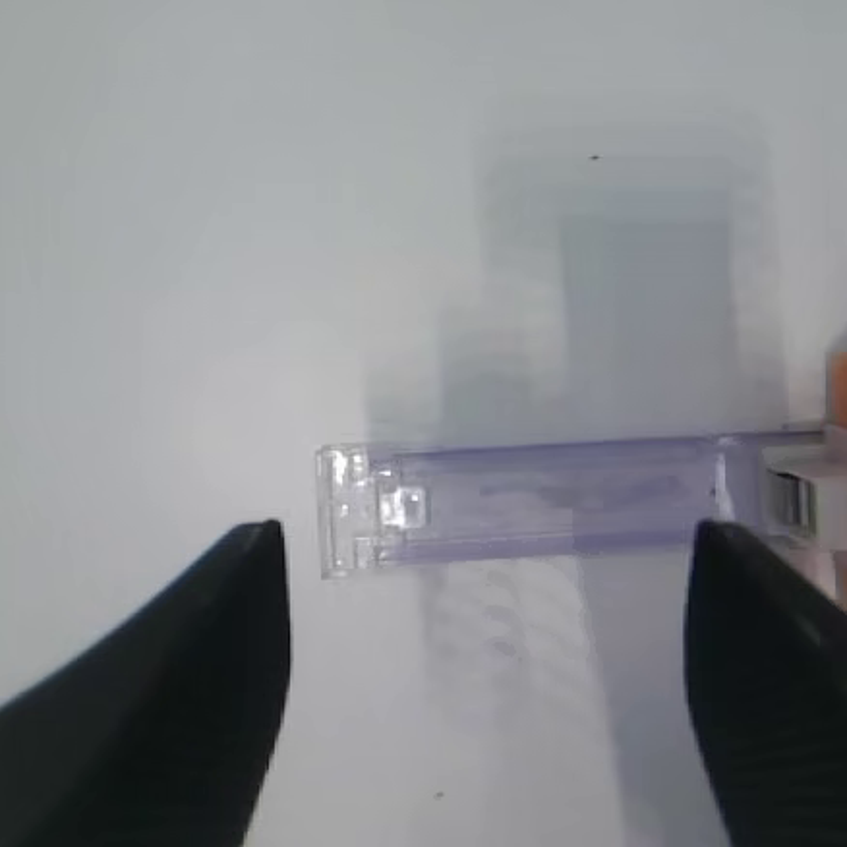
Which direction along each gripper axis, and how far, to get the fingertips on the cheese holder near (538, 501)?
1.8 centimeters to the right; 8.0 centimeters down; 14.6 centimeters forward.

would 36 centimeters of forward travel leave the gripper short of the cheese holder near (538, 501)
No.

